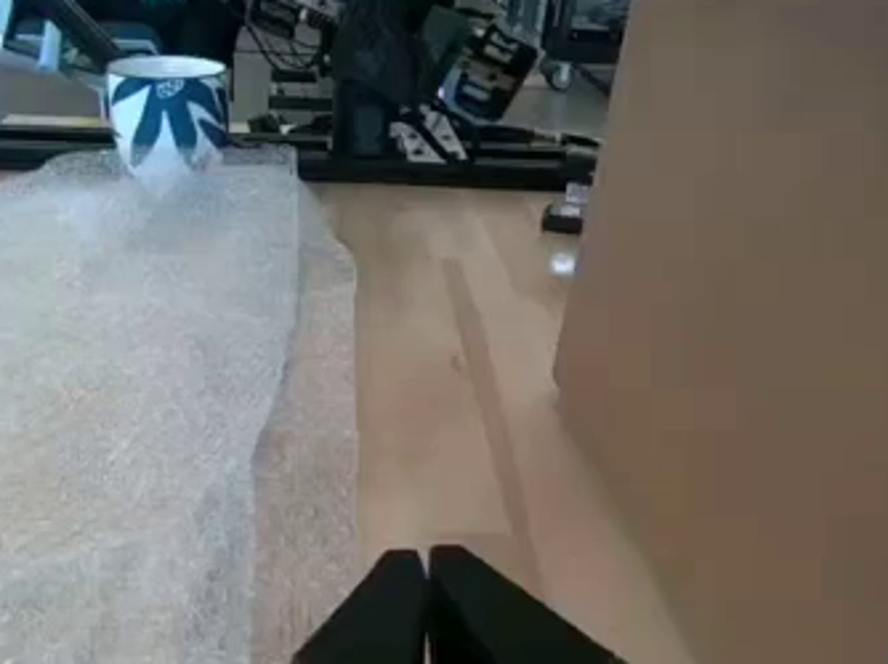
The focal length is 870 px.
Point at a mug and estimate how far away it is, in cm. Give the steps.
Location: (168, 91)
Edges: (112, 119), (227, 119)
Size in the image = 227 - 112 = 115 px
Actual size ≈ 7.8 cm
Distance from the camera = focal length * actual size / size in the image = 870 * 7.8 / 115 = 59.0 cm
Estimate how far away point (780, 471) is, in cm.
25.1
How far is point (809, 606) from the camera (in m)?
0.24
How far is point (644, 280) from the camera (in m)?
0.34
